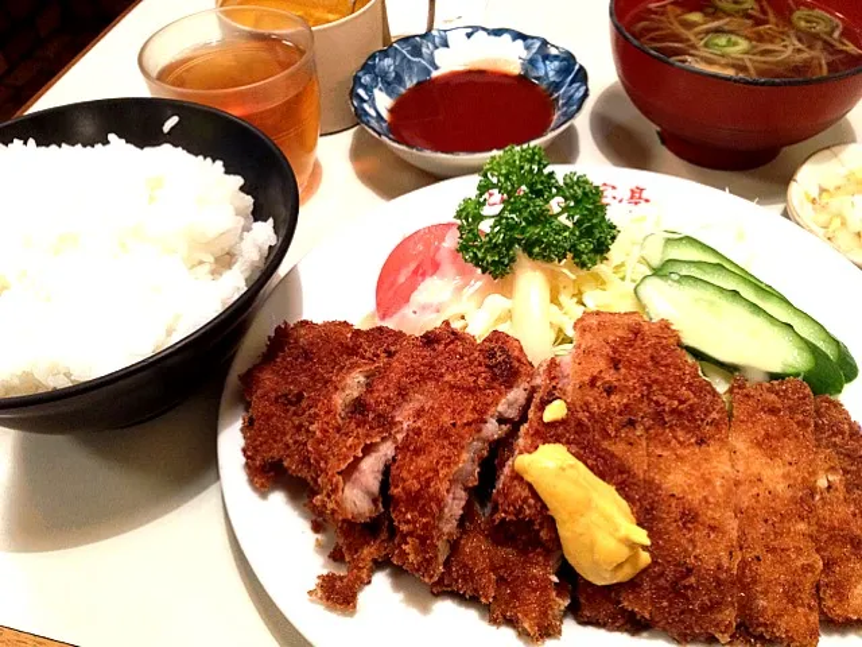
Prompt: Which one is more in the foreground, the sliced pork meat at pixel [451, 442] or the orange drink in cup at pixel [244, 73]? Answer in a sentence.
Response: Of the sliced pork meat at pixel [451, 442] and the orange drink in cup at pixel [244, 73], the one in front from the camera's view is the sliced pork meat.

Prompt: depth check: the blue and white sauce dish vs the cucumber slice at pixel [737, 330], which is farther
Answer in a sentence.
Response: Of the blue and white sauce dish and the cucumber slice at pixel [737, 330], the more remote from the camera is the blue and white sauce dish.

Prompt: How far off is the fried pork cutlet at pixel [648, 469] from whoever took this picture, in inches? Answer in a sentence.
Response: From the lens, the fried pork cutlet at pixel [648, 469] is about 13.6 inches away.

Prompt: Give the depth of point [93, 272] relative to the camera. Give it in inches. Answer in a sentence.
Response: The scene depth at point [93, 272] is 14.8 inches.

